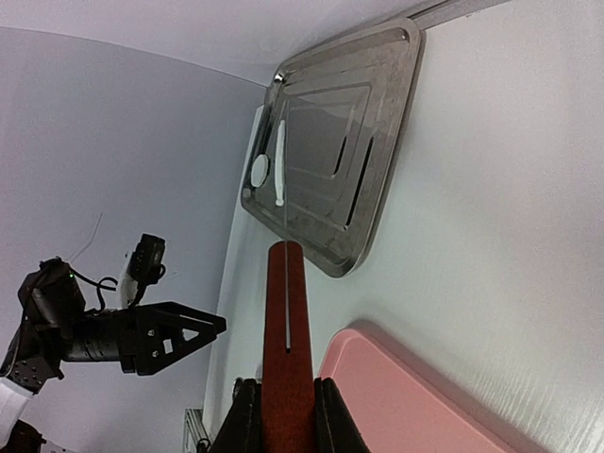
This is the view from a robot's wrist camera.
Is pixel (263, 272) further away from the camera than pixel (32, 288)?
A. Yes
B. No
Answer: A
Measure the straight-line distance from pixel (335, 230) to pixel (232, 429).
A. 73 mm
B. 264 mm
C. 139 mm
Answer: B
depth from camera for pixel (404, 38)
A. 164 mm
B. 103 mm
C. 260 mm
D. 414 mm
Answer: C
